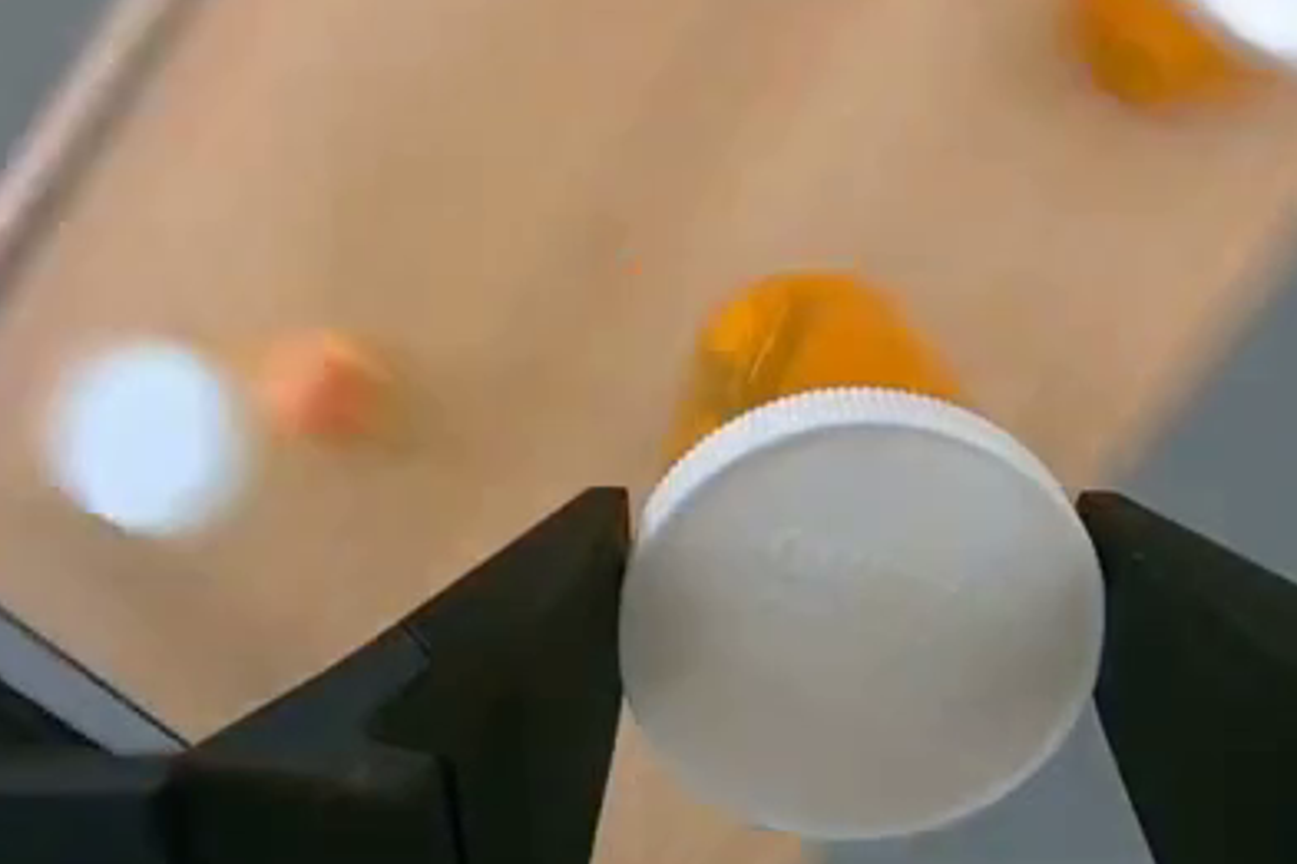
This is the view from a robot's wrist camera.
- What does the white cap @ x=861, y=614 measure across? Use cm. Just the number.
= 4.2
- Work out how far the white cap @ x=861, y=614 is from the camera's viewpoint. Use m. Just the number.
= 0.094
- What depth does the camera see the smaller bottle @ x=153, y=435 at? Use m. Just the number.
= 0.145
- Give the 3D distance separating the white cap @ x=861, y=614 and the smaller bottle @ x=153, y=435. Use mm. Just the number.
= 105
